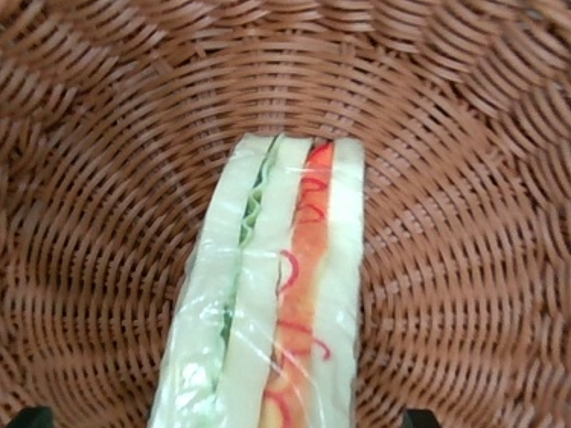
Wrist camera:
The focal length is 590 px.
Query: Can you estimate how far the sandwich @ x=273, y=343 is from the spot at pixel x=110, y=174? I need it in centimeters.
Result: It's about 11.2 centimeters.
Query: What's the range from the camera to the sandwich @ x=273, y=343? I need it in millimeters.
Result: It's 160 millimeters away.
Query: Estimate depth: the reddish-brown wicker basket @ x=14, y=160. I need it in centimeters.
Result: Roughly 22.8 centimeters from the viewpoint.
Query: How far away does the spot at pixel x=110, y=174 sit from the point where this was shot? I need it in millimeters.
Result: 235 millimeters or so.
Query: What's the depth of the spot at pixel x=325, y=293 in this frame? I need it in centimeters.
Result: 17.2 centimeters from the camera.
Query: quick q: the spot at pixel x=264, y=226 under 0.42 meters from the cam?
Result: yep
